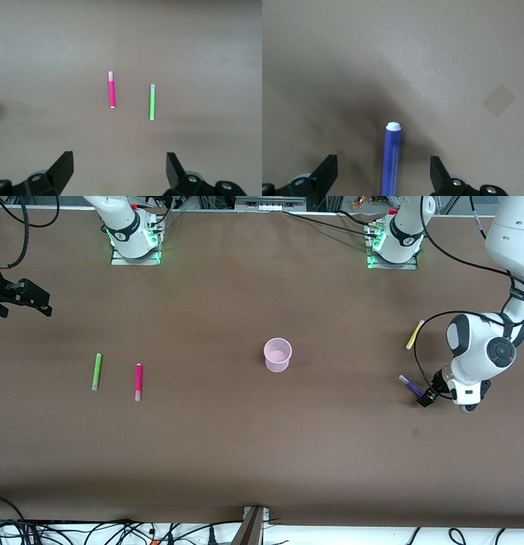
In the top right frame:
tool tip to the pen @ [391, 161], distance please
Approx. 0.8 centimeters
